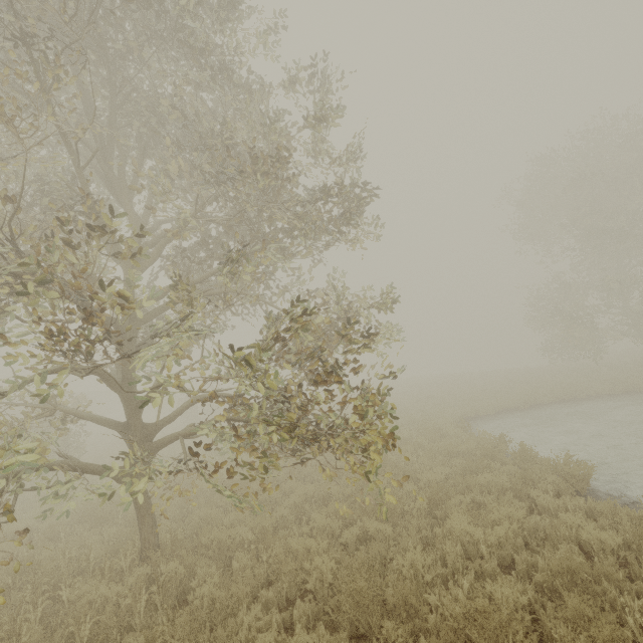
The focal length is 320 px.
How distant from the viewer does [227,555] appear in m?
6.38

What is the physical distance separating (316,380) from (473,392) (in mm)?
20487

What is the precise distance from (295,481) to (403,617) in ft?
20.5

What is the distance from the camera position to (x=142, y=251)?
4.57 meters

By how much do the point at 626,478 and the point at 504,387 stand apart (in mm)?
14353

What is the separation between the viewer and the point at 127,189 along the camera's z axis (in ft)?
24.8

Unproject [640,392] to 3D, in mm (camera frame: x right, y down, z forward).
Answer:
(16495, 3663, 16625)

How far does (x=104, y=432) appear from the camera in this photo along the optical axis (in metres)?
34.8

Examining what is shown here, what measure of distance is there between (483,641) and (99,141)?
1129cm

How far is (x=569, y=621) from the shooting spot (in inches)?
140

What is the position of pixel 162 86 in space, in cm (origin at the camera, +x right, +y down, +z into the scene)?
(-361, -532, 730)

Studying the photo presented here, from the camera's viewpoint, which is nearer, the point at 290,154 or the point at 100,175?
the point at 290,154

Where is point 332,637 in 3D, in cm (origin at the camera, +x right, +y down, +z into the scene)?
(13, 404, 411)

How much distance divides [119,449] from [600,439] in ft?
82.9

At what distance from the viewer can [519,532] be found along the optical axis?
18.8 feet

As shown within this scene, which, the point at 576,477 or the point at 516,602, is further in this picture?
the point at 576,477

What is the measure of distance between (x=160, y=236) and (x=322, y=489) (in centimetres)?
763

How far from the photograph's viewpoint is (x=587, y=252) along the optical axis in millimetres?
20594

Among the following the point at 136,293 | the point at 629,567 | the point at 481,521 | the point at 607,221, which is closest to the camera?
the point at 629,567

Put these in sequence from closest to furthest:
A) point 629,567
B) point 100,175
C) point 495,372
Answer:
point 629,567, point 100,175, point 495,372

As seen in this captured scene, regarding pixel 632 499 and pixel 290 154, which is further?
pixel 632 499

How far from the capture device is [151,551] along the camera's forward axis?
6.05 meters

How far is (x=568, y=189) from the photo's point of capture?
20219 millimetres
